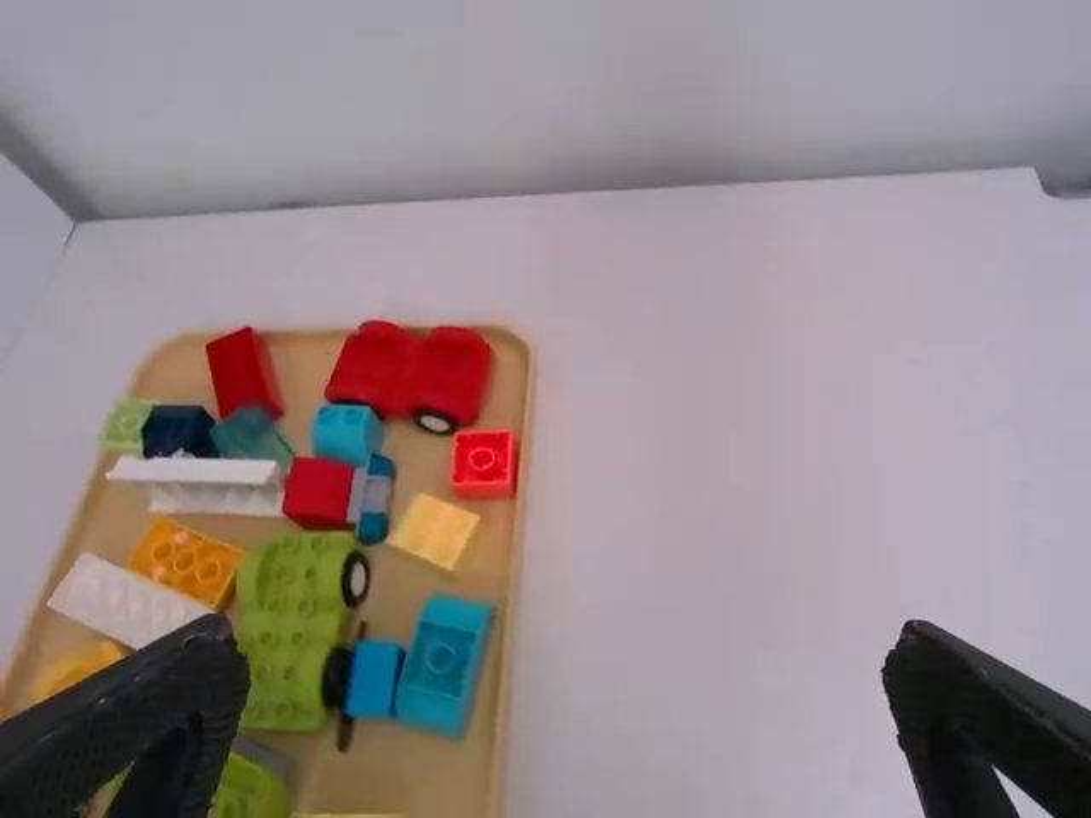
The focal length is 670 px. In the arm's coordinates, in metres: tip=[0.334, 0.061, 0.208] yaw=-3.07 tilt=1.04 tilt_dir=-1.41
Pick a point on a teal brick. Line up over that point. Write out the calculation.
Teal brick: at (445, 662)
Spot straight below the gripper: (643, 783)
Offset right in the picture ~ -0.088 m
Offset up in the picture ~ 0.049 m
Picture right, in the arm's axes = (cos(yaw), sin(yaw)) = (cos(-3.07), sin(-3.07)) = (-0.997, -0.072)
Picture up, in the arm's axes = (-sin(yaw), cos(yaw)) = (0.072, -0.997)
Move = offset right * picture right + offset up * picture up = -0.088 * (-0.997, -0.072) + 0.049 * (0.072, -0.997) = (0.091, -0.043) m
Goal = tip + move = (0.334, 0.061) + (0.091, -0.043) = (0.425, 0.018) m
Length of the move = sqrt(0.091**2 + (-0.043)**2) = 0.101 m
Lined up to begin with (within 0.02 m)? 0.101 >= 0.02, so no
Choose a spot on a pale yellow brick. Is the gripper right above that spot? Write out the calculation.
Pale yellow brick: at (435, 534)
Spot straight below the gripper: (643, 783)
Offset right in the picture ~ -0.098 m
Offset up in the picture ~ 0.113 m
Picture right, in the arm's axes = (cos(yaw), sin(yaw)) = (cos(-3.07), sin(-3.07)) = (-0.997, -0.072)
Picture up, in the arm's axes = (-sin(yaw), cos(yaw)) = (0.072, -0.997)
Move = offset right * picture right + offset up * picture up = -0.098 * (-0.997, -0.072) + 0.113 * (0.072, -0.997) = (0.106, -0.106) m
Goal = tip + move = (0.334, 0.061) + (0.106, -0.106) = (0.440, -0.045) m
Length of the move = sqrt(0.106**2 + (-0.106)**2) = 0.150 m
Lined up (within 0.02 m)? 0.150 >= 0.02, so no
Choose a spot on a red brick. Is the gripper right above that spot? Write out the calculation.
Red brick: at (486, 462)
Spot straight below the gripper: (643, 783)
Offset right in the picture ~ -0.074 m
Offset up in the picture ~ 0.155 m
Picture right, in the arm's axes = (cos(yaw), sin(yaw)) = (cos(-3.07), sin(-3.07)) = (-0.997, -0.072)
Picture up, in the arm's axes = (-sin(yaw), cos(yaw)) = (0.072, -0.997)
Move = offset right * picture right + offset up * picture up = -0.074 * (-0.997, -0.072) + 0.155 * (0.072, -0.997) = (0.085, -0.149) m
Goal = tip + move = (0.334, 0.061) + (0.085, -0.149) = (0.419, -0.088) m
Length of the move = sqrt(0.085**2 + (-0.149)**2) = 0.172 m
Lined up (within 0.02 m)? 0.172 >= 0.02, so no
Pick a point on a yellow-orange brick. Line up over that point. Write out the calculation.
Yellow-orange brick: at (184, 559)
Spot straight below the gripper: (643, 783)
Offset right in the picture ~ -0.239 m
Offset up in the picture ~ 0.106 m
Picture right, in the arm's axes = (cos(yaw), sin(yaw)) = (cos(-3.07), sin(-3.07)) = (-0.997, -0.072)
Picture up, in the arm's axes = (-sin(yaw), cos(yaw)) = (0.072, -0.997)
Move = offset right * picture right + offset up * picture up = -0.239 * (-0.997, -0.072) + 0.106 * (0.072, -0.997) = (0.246, -0.088) m
Goal = tip + move = (0.334, 0.061) + (0.246, -0.088) = (0.580, -0.027) m
Length of the move = sqrt(0.246**2 + (-0.088)**2) = 0.261 m
Lined up to begin with (within 0.02 m)? 0.261 >= 0.02, so no
